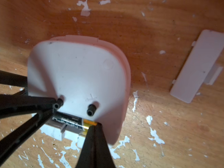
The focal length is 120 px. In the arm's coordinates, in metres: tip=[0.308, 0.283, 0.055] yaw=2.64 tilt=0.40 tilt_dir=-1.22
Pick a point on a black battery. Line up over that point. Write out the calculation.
Black battery: at (69, 121)
Going straight down, the gripper lands at: (107, 106)
Gap right in the image ≈ -0.027 m
Gap up in the image ≈ 0.001 m
Image right, in the arm's axes = (cos(yaw), sin(yaw)) = (cos(2.64), sin(2.64)) = (-0.877, 0.481)
Image up, in the arm's axes = (-sin(yaw), cos(yaw)) = (-0.481, -0.877)
Move = gap right × image right + gap up × image up = -0.027 × (-0.877, 0.481) + 0.001 × (-0.481, -0.877) = (0.023, -0.014) m
New position = tip + move = (0.308, 0.283) + (0.023, -0.014) = (0.331, 0.269) m
Length of the move = √(0.023² + (-0.014)²) = 0.027 m
Lined up before the move (within 0.02 m)? 0.027 ≥ 0.02, so no
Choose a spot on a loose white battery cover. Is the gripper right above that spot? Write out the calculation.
Loose white battery cover: at (198, 66)
Going straight down, the gripper lands at: (107, 106)
Gap right in the image ≈ 0.079 m
Gap up in the image ≈ 0.049 m
Image right, in the arm's axes = (cos(yaw), sin(yaw)) = (cos(2.64), sin(2.64)) = (-0.877, 0.481)
Image up, in the arm's axes = (-sin(yaw), cos(yaw)) = (-0.481, -0.877)
Move = gap right × image right + gap up × image up = 0.079 × (-0.877, 0.481) + 0.049 × (-0.481, -0.877) = (-0.093, -0.005) m
New position = tip + move = (0.308, 0.283) + (-0.093, -0.005) = (0.215, 0.278) m
Length of the move = √((-0.093)² + (-0.005)²) = 0.093 m
Lined up (within 0.02 m)? 0.093 ≥ 0.02, so no
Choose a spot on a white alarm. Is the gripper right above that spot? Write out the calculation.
White alarm: at (78, 72)
Going straight down, the gripper lands at: (107, 106)
Gap right in the image ≈ -0.016 m
Gap up in the image ≈ 0.045 m
Image right, in the arm's axes = (cos(yaw), sin(yaw)) = (cos(2.64), sin(2.64)) = (-0.877, 0.481)
Image up, in the arm's axes = (-sin(yaw), cos(yaw)) = (-0.481, -0.877)
Move = gap right × image right + gap up × image up = -0.016 × (-0.877, 0.481) + 0.045 × (-0.481, -0.877) = (-0.008, -0.047) m
New position = tip + move = (0.308, 0.283) + (-0.008, -0.047) = (0.300, 0.236) m
Length of the move = √((-0.008)² + (-0.047)²) = 0.048 m
Lined up (within 0.02 m)? 0.048 ≥ 0.02, so no
